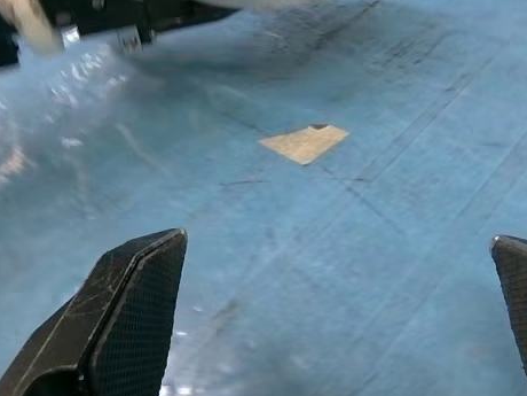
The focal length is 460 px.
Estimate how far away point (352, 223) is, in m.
0.150
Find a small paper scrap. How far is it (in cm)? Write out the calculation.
Pixel: (305, 142)
Edges: (277, 153), (347, 134)
Span in pixels = √((347 - 277)² + (153 - 134)²) = 73 px
Real span ≈ 2.8 cm
Distance from the camera = focal length · real span / span in pixels = 460 · 2.8 / 73 = 17.6 cm
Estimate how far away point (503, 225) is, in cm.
13.9
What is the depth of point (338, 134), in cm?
18.0
